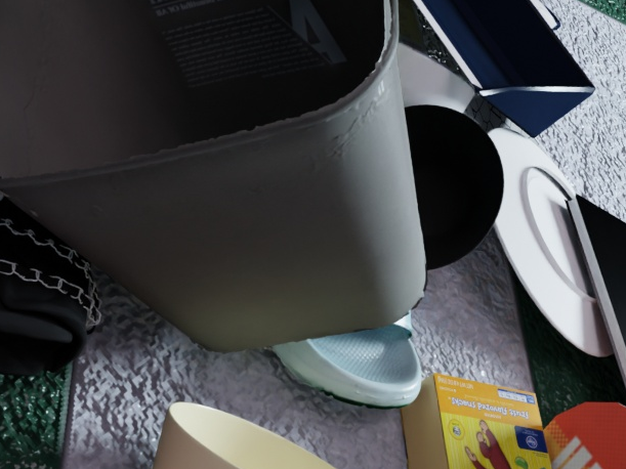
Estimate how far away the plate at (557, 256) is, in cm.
77.6
